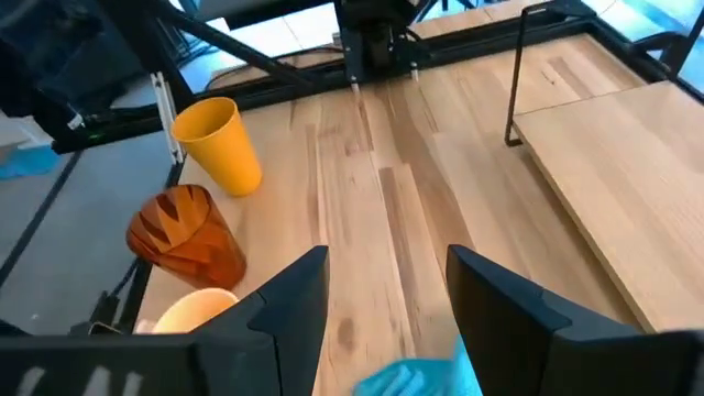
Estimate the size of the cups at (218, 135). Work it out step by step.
Actual span ≈ 14.1 cm
Edges: (191, 104), (260, 184)
Apparent span = √((260 - 191)² + (184 - 104)²) = 106 px
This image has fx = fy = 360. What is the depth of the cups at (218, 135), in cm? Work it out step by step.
Depth = focal length × actual span / apparent span = 360 × 14.1 / 106 = 47.9 cm
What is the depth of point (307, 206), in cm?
49.3
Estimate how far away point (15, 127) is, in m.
2.500
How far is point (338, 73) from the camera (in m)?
0.666
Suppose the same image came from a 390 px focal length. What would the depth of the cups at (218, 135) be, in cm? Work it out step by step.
Depth = focal length × actual span / apparent span = 390 × 14.1 / 106 = 51.9 cm
